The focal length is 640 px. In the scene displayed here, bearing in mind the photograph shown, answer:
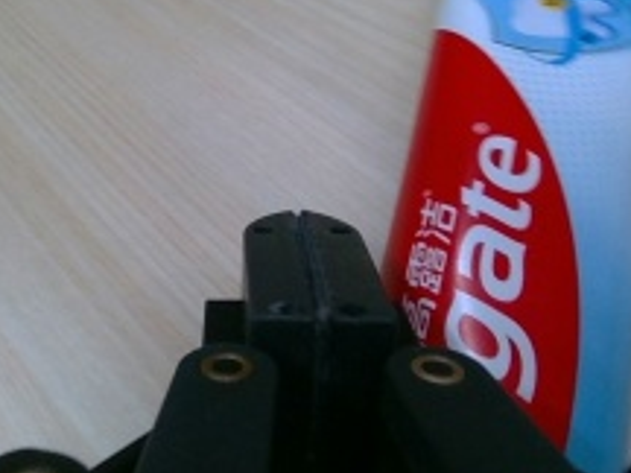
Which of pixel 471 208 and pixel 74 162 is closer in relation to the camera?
pixel 471 208

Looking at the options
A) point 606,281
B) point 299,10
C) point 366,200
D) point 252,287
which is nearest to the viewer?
point 252,287

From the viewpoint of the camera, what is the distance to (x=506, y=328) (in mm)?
104

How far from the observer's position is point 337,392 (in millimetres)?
78

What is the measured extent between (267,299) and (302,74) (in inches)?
3.44

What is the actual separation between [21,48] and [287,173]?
8.5 cm

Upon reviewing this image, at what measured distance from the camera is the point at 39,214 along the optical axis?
0.14 m

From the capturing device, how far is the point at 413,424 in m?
0.06

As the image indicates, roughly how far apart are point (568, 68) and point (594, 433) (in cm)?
7.2

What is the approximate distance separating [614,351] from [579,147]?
3.7 cm

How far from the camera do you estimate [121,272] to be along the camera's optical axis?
0.13m

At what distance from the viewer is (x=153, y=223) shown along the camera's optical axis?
13.9 centimetres

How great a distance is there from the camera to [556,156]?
0.12 meters

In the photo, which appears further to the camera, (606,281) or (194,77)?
(194,77)

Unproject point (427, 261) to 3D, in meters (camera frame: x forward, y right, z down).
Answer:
(0.097, 0.016, 0.004)

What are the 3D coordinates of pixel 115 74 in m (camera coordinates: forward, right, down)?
(0.157, -0.052, -0.042)

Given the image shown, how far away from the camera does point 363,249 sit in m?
0.09

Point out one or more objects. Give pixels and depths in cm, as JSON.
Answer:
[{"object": "toothpaste tube", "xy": [518, 159], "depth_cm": 12.3}]
